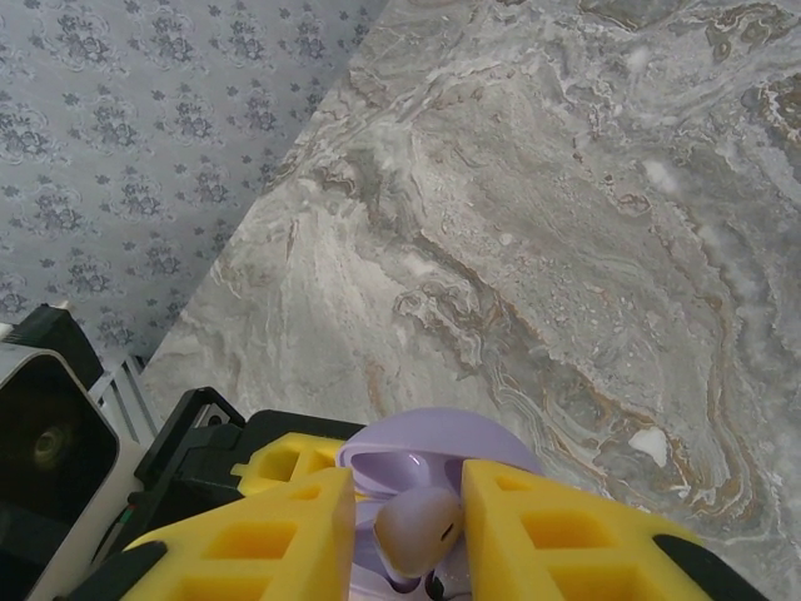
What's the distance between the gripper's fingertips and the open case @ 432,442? 15 mm
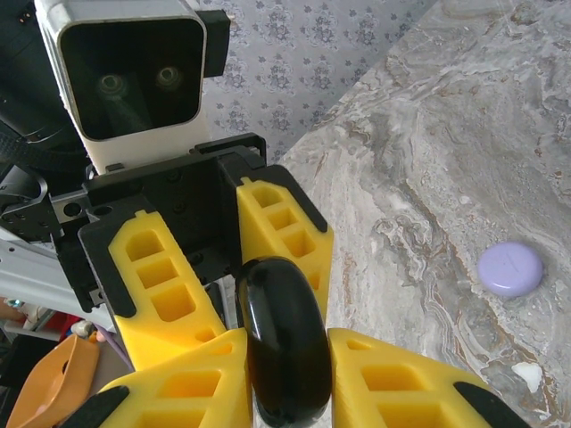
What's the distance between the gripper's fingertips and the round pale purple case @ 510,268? 279 mm
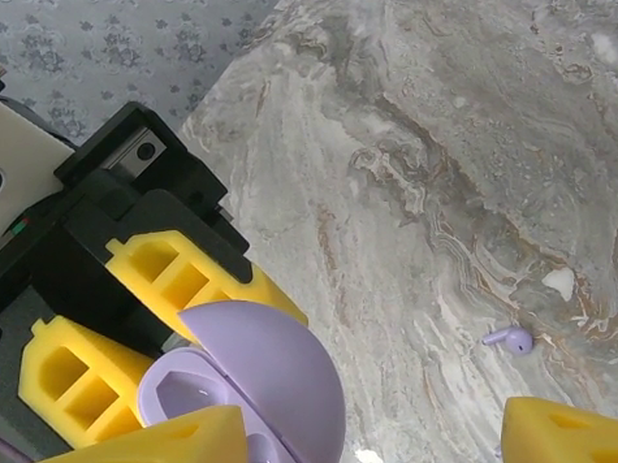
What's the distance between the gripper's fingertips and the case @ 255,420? 28 mm
